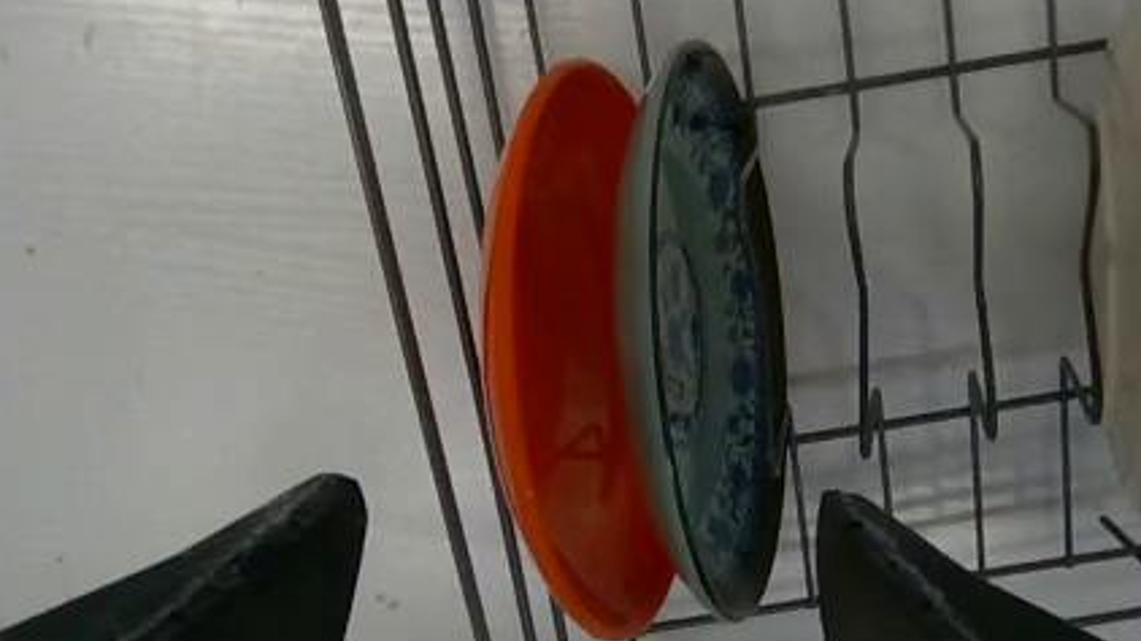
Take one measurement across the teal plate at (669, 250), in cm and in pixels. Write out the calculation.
Physical size ~ 13.4 cm
Edges: (678, 51), (723, 617)
Size in the image = sqrt((723 - 678)**2 + (617 - 51)**2) = 568 px
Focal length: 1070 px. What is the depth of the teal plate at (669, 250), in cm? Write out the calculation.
Distance = focal length * physical size / size in the image = 1070 * 13.4 / 568 = 25.2 cm
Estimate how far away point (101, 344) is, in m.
0.35
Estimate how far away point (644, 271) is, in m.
0.21
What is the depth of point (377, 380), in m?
0.36
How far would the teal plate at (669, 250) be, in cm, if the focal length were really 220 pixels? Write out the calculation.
Distance = focal length * physical size / size in the image = 220 * 13.4 / 568 = 5.2 cm
